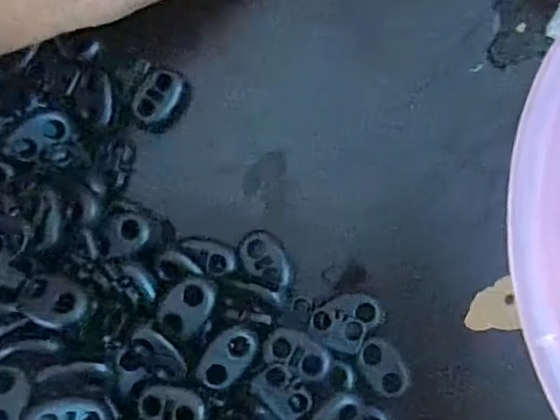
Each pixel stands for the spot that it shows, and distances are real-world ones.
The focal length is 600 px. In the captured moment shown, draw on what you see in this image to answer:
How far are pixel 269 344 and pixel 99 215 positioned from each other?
6.5 cm

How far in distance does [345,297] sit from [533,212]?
6.6cm

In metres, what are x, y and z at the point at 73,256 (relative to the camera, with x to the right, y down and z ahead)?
(-0.059, 0.014, 0.183)

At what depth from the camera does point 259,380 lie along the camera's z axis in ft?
0.57

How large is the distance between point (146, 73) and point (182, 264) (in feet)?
0.21

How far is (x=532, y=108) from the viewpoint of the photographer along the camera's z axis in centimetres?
15.3

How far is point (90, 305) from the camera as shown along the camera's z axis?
17.8cm

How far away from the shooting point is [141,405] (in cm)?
17.7

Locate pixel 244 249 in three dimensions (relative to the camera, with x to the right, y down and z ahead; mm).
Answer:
(-11, 13, 194)

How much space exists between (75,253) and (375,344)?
94 mm

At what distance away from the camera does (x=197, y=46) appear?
0.21 m

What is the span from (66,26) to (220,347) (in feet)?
0.34

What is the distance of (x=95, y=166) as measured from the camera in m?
0.20

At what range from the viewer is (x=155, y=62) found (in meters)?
0.20

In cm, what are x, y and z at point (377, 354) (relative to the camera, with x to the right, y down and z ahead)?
(3.0, 4.5, 18.4)

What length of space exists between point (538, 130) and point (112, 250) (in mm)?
127

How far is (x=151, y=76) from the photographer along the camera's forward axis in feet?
0.67

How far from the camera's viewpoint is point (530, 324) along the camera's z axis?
0.15 m
